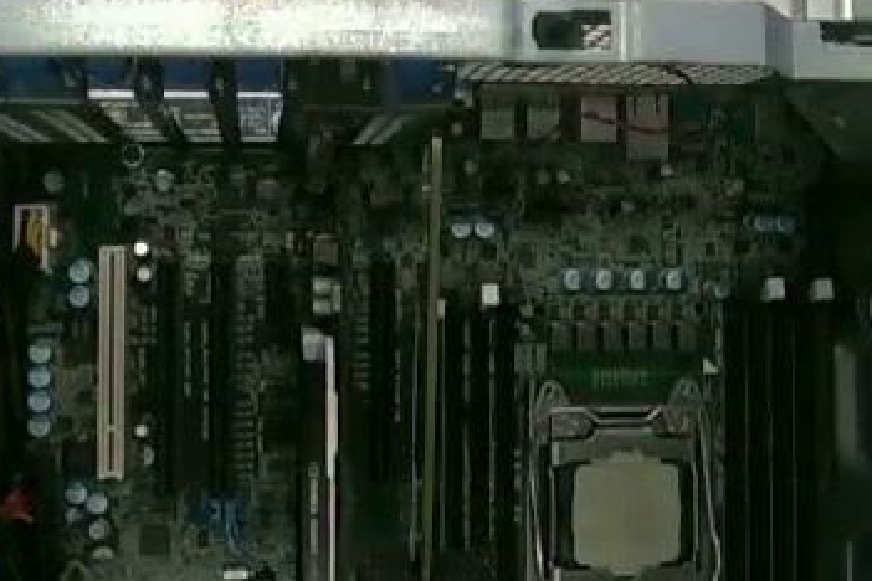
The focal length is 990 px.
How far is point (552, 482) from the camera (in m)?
0.383
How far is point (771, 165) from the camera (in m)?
0.406
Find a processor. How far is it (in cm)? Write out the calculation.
Position in the image: (624, 502)
Endpoints: (627, 453), (627, 574)
Size in the image = 574 - 453 = 121 px
True size ~ 4.8 cm
Depth = focal length * true size / size in the image = 990 * 4.8 / 121 = 39.3 cm
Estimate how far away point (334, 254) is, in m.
0.380
